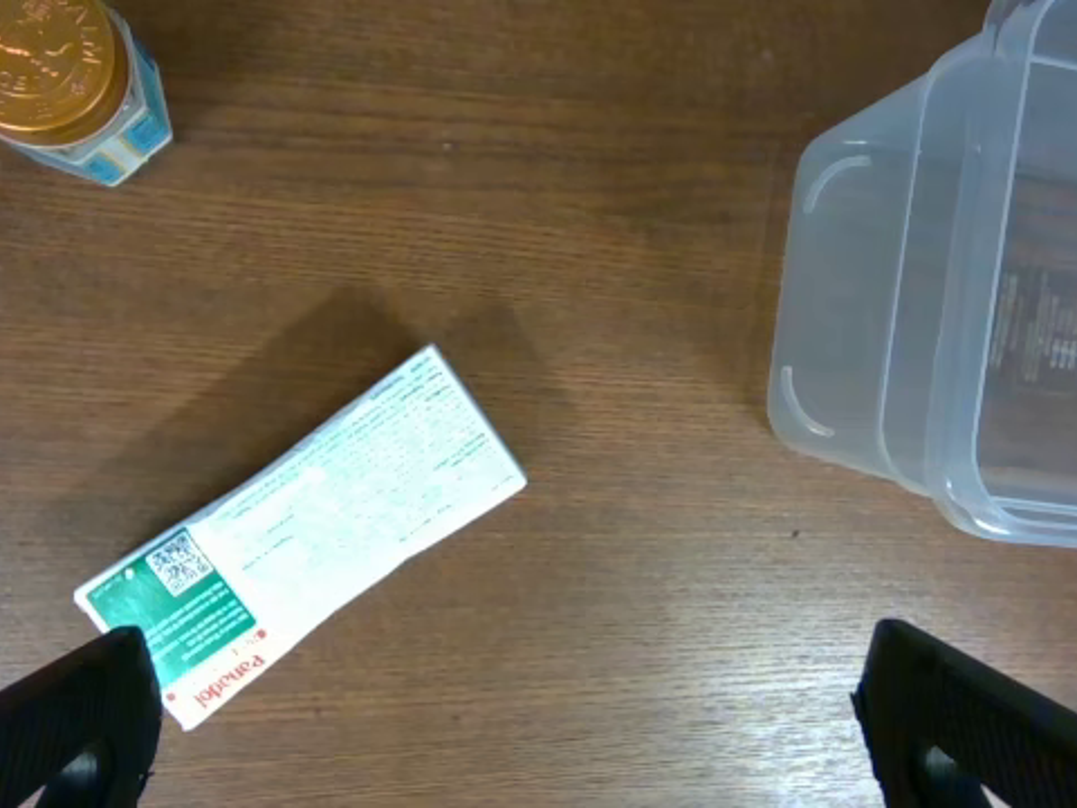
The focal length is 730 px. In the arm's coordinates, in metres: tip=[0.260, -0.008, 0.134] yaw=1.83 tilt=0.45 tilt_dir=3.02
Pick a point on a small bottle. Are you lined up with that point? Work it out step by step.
Small bottle: at (48, 70)
Where the gripper would land: (442, 505)
Gap right in the image ≈ -0.092 m
Gap up in the image ≈ 0.106 m
Image right, in the arm's axes = (cos(yaw), sin(yaw)) = (cos(1.83), sin(1.83)) = (-0.256, 0.967)
Image up, in the arm's axes = (-sin(yaw), cos(yaw)) = (-0.967, -0.256)
Move = gap right * image right + gap up * image up = -0.092 * (-0.256, 0.967) + 0.106 * (-0.967, -0.256) = (-0.079, -0.116) m
New position = tip + move = (0.260, -0.008) + (-0.079, -0.116) = (0.181, -0.124) m
Length of the move = sqrt((-0.079)^2 + (-0.116)^2) = 0.140 m
Lined up (within 0.02 m)? 0.140 >= 0.02, so no
